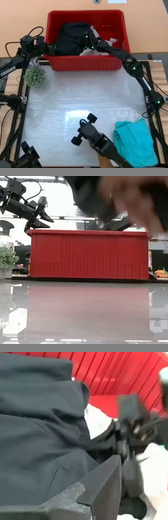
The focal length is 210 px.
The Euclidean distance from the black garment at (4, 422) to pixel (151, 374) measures 0.414 m.
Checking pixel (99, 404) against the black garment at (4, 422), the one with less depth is the black garment at (4, 422).
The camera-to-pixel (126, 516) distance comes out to 0.286 m.
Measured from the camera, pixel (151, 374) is 0.550 m away.
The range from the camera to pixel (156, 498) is 0.283 m.
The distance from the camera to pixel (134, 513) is 0.286 m.
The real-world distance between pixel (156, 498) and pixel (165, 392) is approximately 0.151 m.
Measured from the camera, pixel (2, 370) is 0.341 m away.
